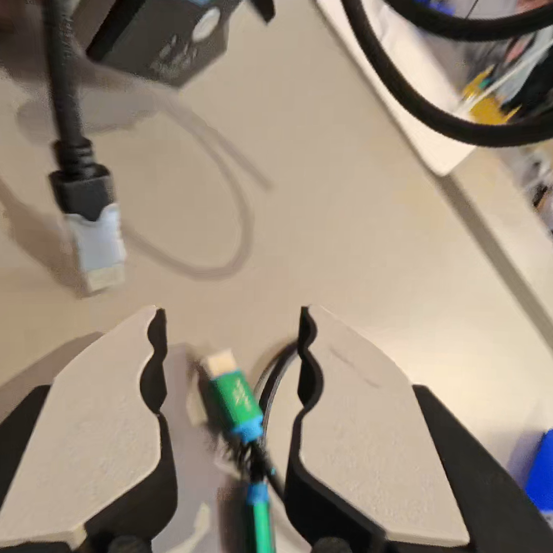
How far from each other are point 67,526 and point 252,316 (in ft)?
0.562

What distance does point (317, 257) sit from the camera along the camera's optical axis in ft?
0.912

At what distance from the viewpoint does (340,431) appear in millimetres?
78

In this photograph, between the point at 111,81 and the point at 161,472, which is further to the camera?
the point at 111,81

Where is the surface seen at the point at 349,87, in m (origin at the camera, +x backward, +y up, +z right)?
(-0.402, 0.166, 0.063)

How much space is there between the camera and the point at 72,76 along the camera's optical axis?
0.121 metres

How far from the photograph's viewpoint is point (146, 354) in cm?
9.7

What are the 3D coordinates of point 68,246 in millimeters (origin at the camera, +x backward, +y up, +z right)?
(-177, 13, -96)

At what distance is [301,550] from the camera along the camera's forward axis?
0.178 metres

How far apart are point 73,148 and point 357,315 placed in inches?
8.06

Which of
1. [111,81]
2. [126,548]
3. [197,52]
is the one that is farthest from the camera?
[111,81]

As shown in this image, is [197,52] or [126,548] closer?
[126,548]

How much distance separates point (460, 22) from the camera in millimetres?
178

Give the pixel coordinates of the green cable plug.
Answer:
(235,395)

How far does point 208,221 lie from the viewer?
0.234 m

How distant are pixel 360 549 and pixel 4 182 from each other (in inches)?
7.73

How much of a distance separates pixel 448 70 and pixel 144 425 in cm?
104.9

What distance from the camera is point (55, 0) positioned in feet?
0.368
